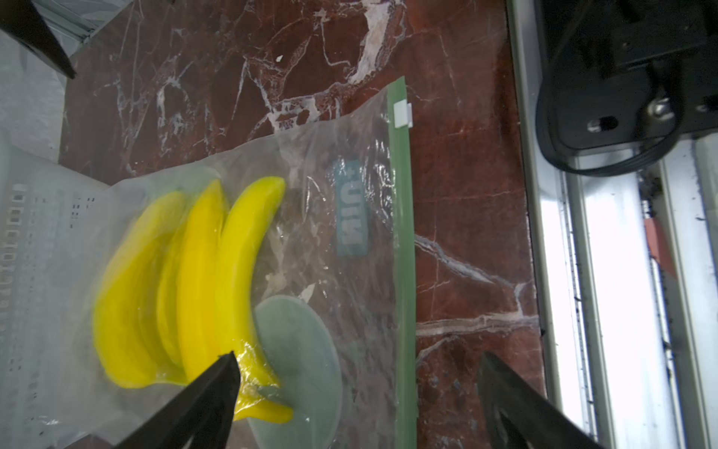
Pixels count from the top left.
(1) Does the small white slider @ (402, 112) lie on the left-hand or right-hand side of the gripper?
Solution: right
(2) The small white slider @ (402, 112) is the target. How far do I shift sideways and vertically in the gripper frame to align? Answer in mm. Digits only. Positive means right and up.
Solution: (27, 75)
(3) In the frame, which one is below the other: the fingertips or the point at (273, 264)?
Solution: the fingertips
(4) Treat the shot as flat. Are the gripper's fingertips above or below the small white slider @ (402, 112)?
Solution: below
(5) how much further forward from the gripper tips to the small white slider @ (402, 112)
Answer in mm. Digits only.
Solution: 102
